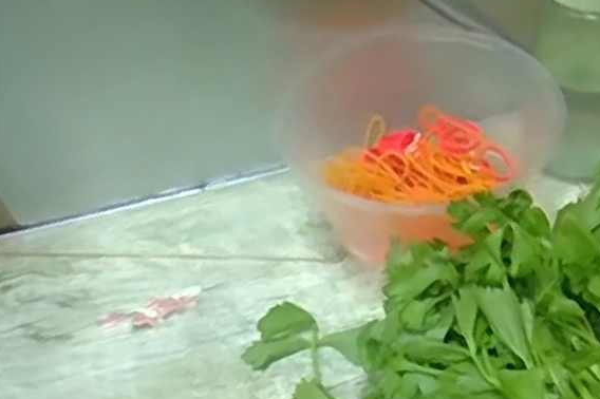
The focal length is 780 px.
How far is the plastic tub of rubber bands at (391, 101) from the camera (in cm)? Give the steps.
Opposite edges: (277, 127), (564, 127)
Real size ≈ 18.3 cm
Size in the image = 564 − 277 = 287 px
Distance = focal length × real size ÷ size in the image = 780 × 18.3 ÷ 287 = 49.7 cm
